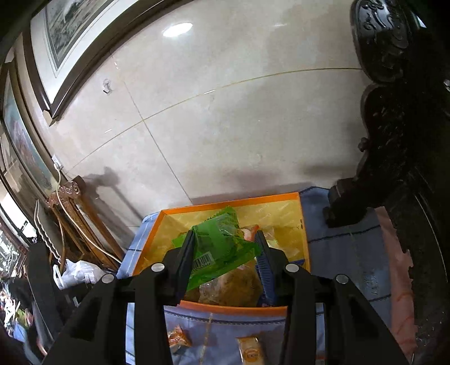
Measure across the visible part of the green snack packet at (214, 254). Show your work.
Real size ~ 4.0 cm
Edge pixels: (197, 224), (225, 273)
Size in pixels = sqrt((225 - 197)**2 + (273 - 224)**2) = 56 px
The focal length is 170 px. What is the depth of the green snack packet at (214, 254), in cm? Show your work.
Depth = focal length * real size / size in pixels = 170 * 4.0 / 56 = 12.1 cm
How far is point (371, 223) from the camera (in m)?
0.294
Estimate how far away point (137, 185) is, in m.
0.517
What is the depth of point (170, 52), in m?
0.239
